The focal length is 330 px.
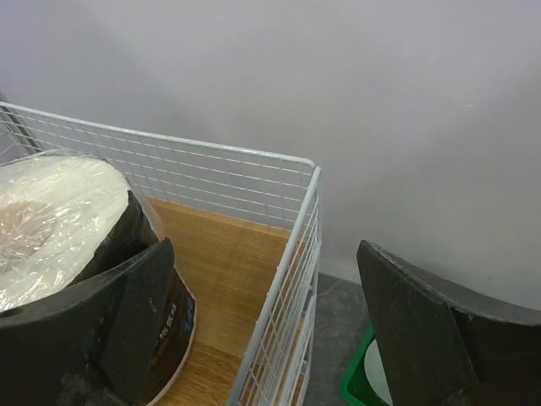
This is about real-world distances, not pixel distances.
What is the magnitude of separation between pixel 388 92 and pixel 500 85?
0.11 meters

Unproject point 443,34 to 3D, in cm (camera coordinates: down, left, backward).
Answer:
(-16.8, -17.3, -32.3)

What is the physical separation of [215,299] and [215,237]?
50 mm

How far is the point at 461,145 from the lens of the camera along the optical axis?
40.0 cm

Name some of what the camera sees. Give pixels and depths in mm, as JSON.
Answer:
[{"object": "black roll", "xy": [59, 220], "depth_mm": 127}]

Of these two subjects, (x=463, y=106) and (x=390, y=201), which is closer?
(x=463, y=106)

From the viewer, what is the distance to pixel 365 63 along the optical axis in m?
0.37

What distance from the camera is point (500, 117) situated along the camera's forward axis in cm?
36.0

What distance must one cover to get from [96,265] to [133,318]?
0.02 m

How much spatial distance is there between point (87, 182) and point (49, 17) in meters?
0.50

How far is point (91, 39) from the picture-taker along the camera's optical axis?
486 millimetres

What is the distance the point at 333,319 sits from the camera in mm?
616

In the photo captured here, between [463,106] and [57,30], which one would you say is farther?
[57,30]

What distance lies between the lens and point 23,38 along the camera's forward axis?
536 mm

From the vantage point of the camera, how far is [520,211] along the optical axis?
0.44 m

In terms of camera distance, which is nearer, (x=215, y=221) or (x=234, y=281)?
(x=234, y=281)

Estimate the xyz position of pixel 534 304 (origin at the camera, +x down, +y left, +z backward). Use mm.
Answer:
(171, -453, -557)

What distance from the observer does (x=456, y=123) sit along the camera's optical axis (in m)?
0.38
